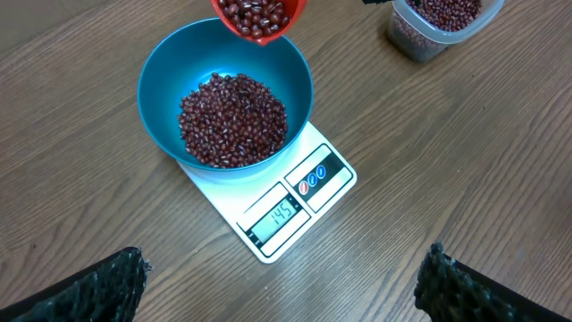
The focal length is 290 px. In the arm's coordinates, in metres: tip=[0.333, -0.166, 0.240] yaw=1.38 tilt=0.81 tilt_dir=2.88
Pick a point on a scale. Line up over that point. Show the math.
Scale: pixel (308, 201)
Where the gripper would land: (270, 266)
Offset right in the image ≈ 0.042 m
Offset up in the image ≈ 0.070 m
Image right, in the arm's axes = (cos(yaw), sin(yaw)) = (cos(1.38), sin(1.38)) = (0.190, 0.982)
Image up, in the arm's axes = (-sin(yaw), cos(yaw)) = (-0.982, 0.190)
Move = offset right * image right + offset up * image up = 0.042 * (0.190, 0.982) + 0.070 * (-0.982, 0.190) = (-0.061, 0.055) m
Goal = tip + move = (0.333, -0.166) + (-0.061, 0.055) = (0.272, -0.111) m
Length of the move = sqrt((-0.061)^2 + 0.055^2) = 0.082 m
Lined up to begin with (within 0.02 m)? 0.082 >= 0.02, so no
